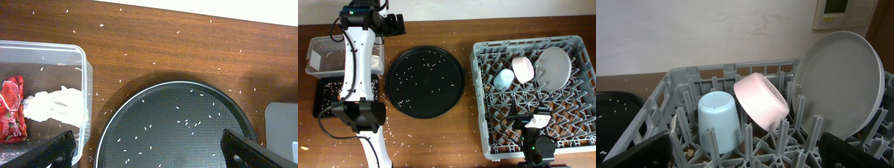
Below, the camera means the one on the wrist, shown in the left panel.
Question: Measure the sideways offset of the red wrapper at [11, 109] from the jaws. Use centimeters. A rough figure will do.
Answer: 27 left

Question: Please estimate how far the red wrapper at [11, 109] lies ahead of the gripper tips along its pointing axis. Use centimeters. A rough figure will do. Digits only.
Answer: 17

